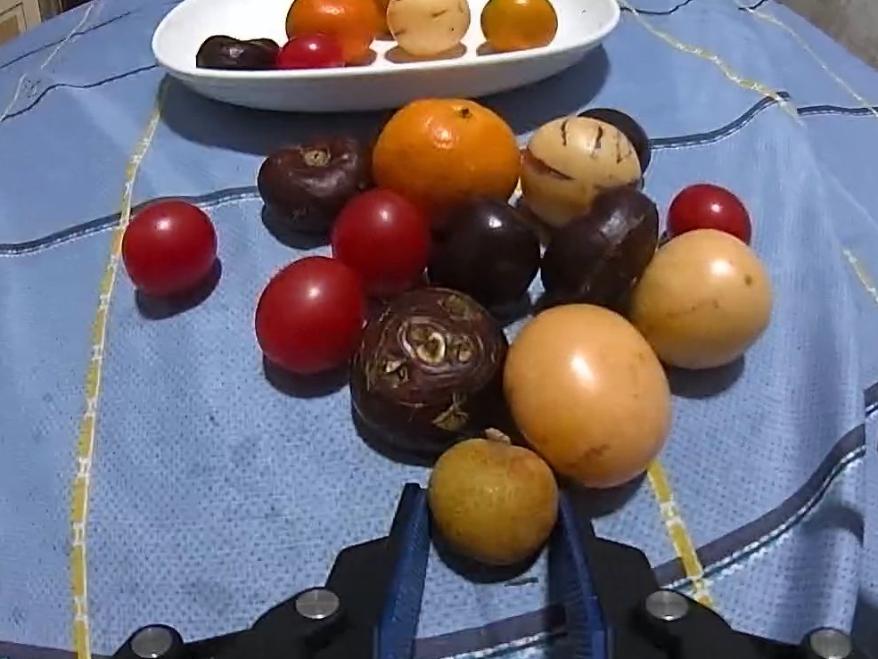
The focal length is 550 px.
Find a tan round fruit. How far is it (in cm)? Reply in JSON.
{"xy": [586, 394], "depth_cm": 11.2}
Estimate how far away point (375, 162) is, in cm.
15.9
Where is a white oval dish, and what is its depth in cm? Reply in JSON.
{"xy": [212, 20], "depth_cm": 25.0}
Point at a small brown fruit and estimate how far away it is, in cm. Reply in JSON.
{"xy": [492, 500], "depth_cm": 10.8}
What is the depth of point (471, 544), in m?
0.11
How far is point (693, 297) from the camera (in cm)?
13.3
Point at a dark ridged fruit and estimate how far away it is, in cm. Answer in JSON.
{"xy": [427, 367], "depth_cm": 12.6}
